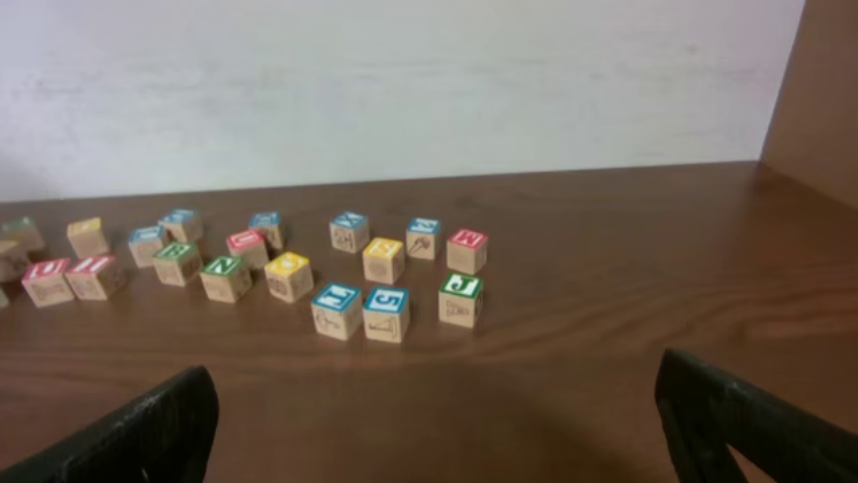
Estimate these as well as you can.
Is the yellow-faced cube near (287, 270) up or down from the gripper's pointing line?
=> down
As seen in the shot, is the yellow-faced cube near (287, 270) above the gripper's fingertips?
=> yes
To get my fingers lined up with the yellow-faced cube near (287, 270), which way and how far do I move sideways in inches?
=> left by 4.8 inches
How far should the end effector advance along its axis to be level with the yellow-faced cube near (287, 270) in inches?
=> about 10.3 inches
